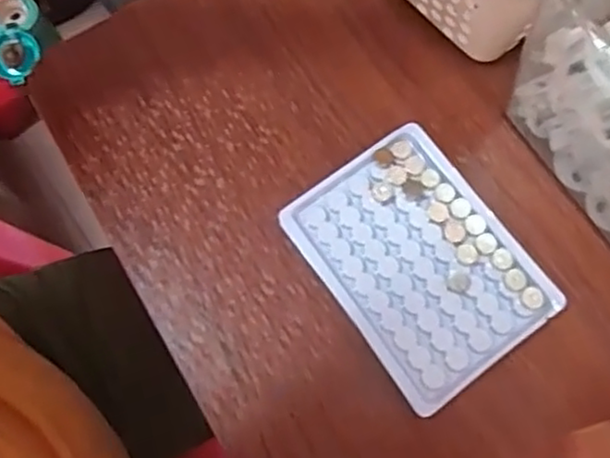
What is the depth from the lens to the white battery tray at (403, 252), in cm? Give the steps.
Edges: (344, 164), (493, 365)
Physical size across the view: about 14.0 cm
Apparent size = sqrt((493 - 344)^2 + (365 - 164)^2) = 250 px
Focal length: about 660 px
Depth = focal length * physical size / apparent size = 660 * 14.0 / 250 = 37.0 cm
